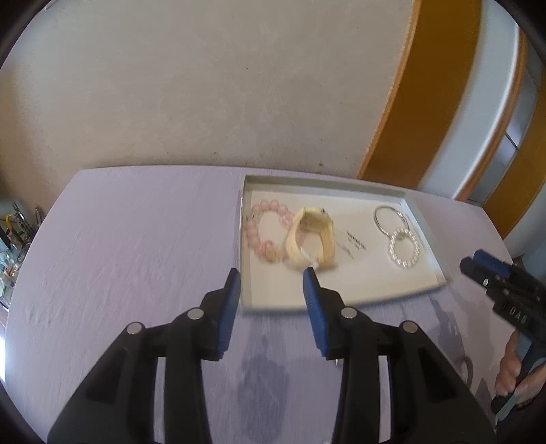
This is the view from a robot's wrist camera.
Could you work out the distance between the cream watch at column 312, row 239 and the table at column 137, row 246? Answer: 0.225m
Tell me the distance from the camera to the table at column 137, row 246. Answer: 0.222m
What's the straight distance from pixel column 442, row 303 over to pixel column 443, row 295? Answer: 0.017m
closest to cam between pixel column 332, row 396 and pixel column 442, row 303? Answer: pixel column 332, row 396
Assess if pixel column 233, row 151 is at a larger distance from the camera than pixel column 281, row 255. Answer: yes
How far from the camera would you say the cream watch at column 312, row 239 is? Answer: 0.266m
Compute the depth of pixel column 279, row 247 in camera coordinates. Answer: 0.248m
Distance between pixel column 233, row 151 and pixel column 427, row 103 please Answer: 0.367m
